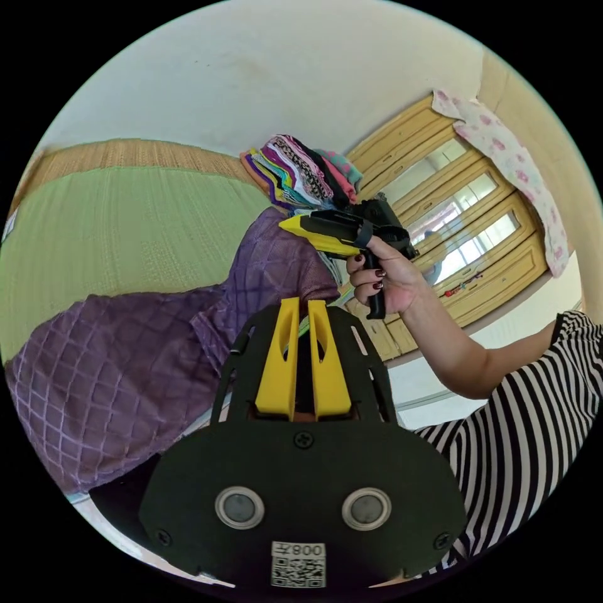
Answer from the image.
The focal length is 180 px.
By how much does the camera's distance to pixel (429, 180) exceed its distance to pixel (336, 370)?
roughly 119.0 centimetres
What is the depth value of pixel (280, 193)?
roughly 102.9 centimetres
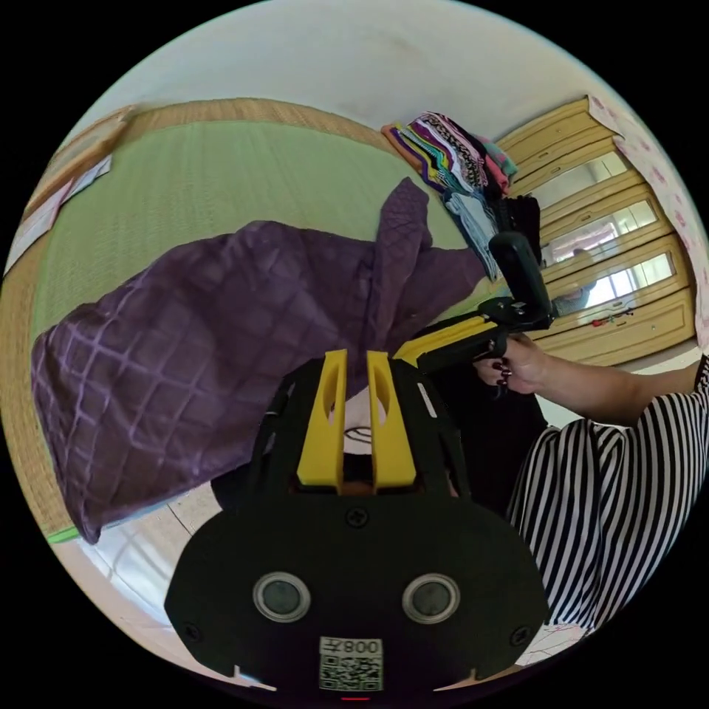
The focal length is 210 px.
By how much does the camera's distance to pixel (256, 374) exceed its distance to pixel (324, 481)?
roughly 22.1 centimetres
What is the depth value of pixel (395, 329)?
roughly 45.0 centimetres
